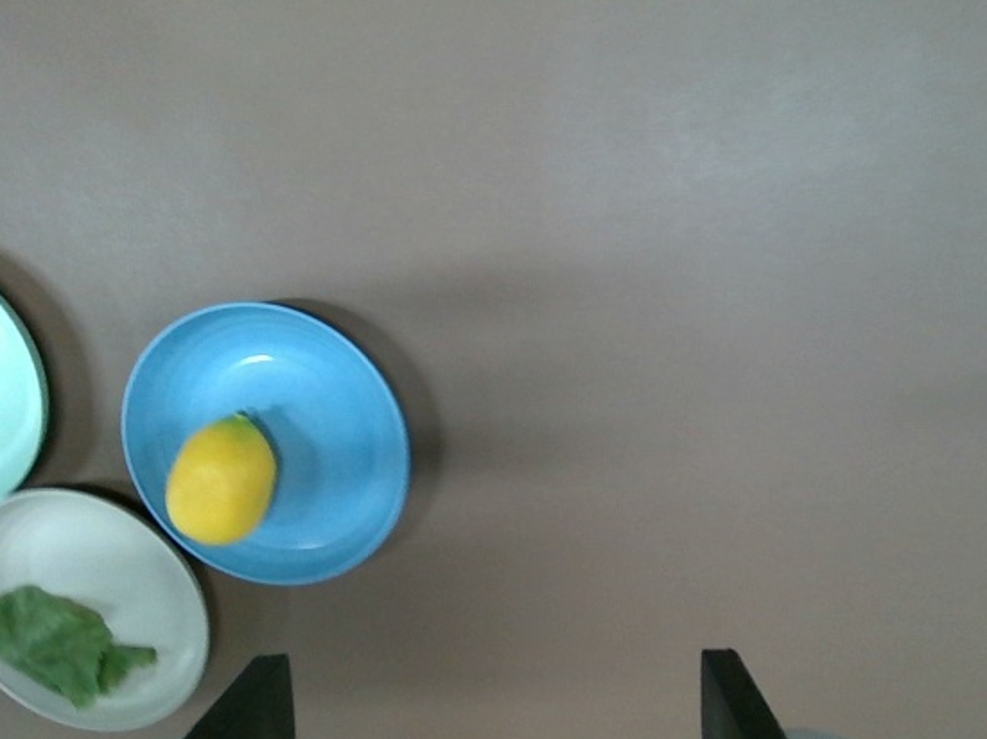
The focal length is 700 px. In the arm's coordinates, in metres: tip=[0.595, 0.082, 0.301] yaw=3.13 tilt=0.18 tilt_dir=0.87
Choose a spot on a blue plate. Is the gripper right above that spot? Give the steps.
Blue plate: pixel (266, 361)
Spot straight below the gripper: (575, 383)
Gap right in the image ≈ -0.206 m
Gap up in the image ≈ 0.016 m
Image right, in the arm's axes = (cos(yaw), sin(yaw)) = (cos(3.13), sin(3.13)) = (-1.000, 0.012)
Image up, in the arm's axes = (-sin(yaw), cos(yaw)) = (-0.012, -1.000)
Move = gap right * image right + gap up * image up = -0.206 * (-1.000, 0.012) + 0.016 * (-0.012, -1.000) = (0.206, -0.018) m
Target = tip + move = (0.595, 0.082) + (0.206, -0.018) = (0.801, 0.064) m
Distance to move = sqrt(0.206^2 + (-0.018)^2) = 0.207 m
Lined up (within 0.02 m)? 0.207 >= 0.02, so no
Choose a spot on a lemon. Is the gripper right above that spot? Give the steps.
Lemon: pixel (223, 476)
Spot straight below the gripper: (575, 383)
Gap right in the image ≈ -0.215 m
Gap up in the image ≈ -0.048 m
Image right, in the arm's axes = (cos(yaw), sin(yaw)) = (cos(3.13), sin(3.13)) = (-1.000, 0.012)
Image up, in the arm's axes = (-sin(yaw), cos(yaw)) = (-0.012, -1.000)
Move = gap right * image right + gap up * image up = -0.215 * (-1.000, 0.012) + (-0.048) * (-0.012, -1.000) = (0.216, 0.045) m
Target = tip + move = (0.595, 0.082) + (0.216, 0.045) = (0.811, 0.127) m
Distance to move = sqrt(0.216^2 + 0.045^2) = 0.221 m
Lined up (within 0.02 m)? 0.221 >= 0.02, so no
